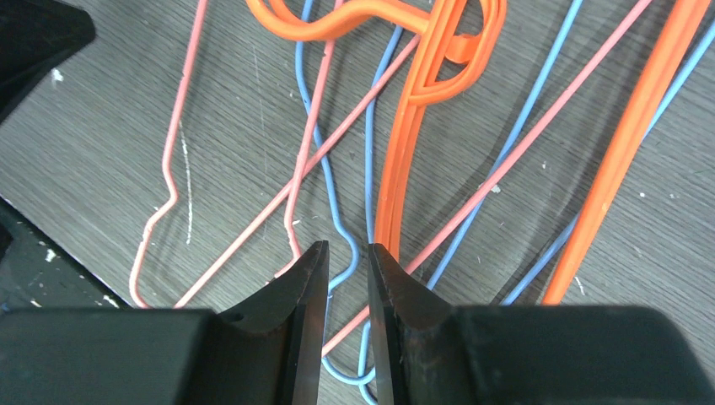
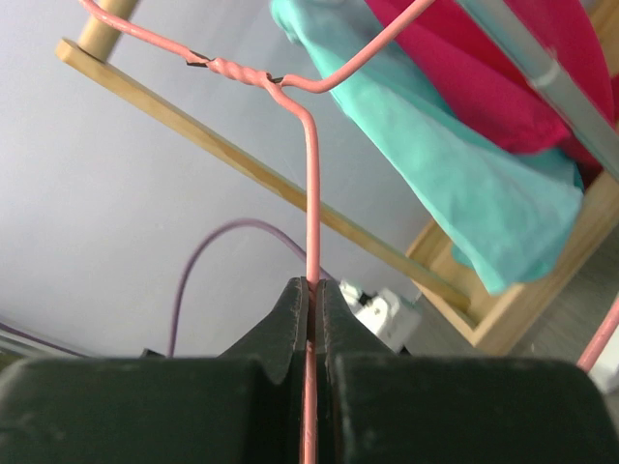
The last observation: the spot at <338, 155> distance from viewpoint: 25.6 in
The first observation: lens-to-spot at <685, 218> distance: 6.5 in
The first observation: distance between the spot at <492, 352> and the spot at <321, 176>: 6.9 in
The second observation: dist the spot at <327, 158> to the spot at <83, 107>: 13.6 in
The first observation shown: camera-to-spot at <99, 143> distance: 9.2 in
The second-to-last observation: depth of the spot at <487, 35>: 6.4 in
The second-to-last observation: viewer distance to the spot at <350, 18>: 6.5 in
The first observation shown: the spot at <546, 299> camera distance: 6.8 in
